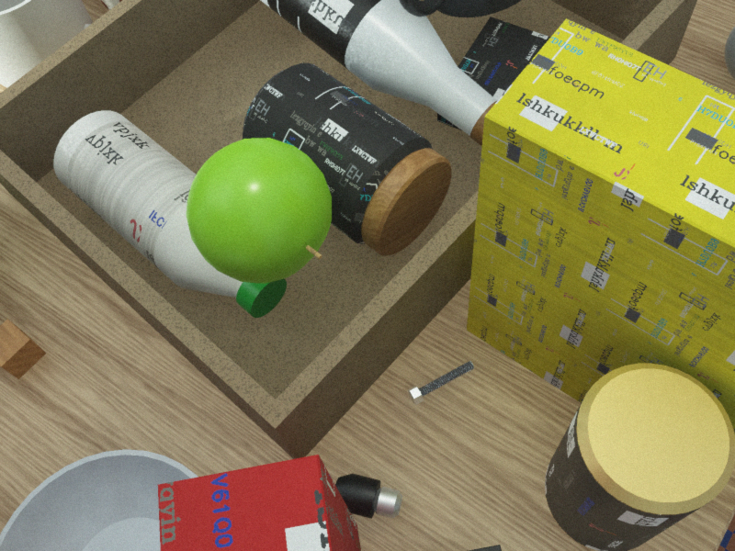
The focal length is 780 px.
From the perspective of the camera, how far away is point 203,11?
1.940 feet

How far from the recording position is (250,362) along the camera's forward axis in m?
0.487

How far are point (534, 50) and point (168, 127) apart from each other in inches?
10.73

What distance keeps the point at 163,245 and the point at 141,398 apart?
0.098m

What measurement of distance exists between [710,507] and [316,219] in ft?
0.884

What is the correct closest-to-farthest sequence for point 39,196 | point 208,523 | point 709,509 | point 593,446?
point 208,523 → point 593,446 → point 709,509 → point 39,196

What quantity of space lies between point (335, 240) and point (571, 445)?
0.753 ft

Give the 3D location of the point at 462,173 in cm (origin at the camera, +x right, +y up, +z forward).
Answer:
(6.6, 7.1, 53.9)

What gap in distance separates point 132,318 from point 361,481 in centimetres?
19.2

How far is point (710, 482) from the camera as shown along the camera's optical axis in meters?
0.318

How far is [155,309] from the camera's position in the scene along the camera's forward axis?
0.428 meters

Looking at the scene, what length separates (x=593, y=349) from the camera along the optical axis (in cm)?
39.5

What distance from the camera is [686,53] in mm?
575

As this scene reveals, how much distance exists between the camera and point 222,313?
0.505m

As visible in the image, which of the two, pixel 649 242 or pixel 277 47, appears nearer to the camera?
pixel 649 242

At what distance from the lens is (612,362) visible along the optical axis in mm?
393

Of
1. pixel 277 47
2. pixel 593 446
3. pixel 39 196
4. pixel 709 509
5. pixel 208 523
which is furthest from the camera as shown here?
pixel 277 47

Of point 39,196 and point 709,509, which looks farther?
point 39,196

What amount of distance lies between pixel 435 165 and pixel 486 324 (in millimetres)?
100

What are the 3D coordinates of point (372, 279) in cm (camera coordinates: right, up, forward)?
(0.3, -0.3, 50.7)

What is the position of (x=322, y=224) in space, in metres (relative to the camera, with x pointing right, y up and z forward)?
(-0.024, 0.028, 0.426)

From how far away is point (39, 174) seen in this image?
56.3 centimetres
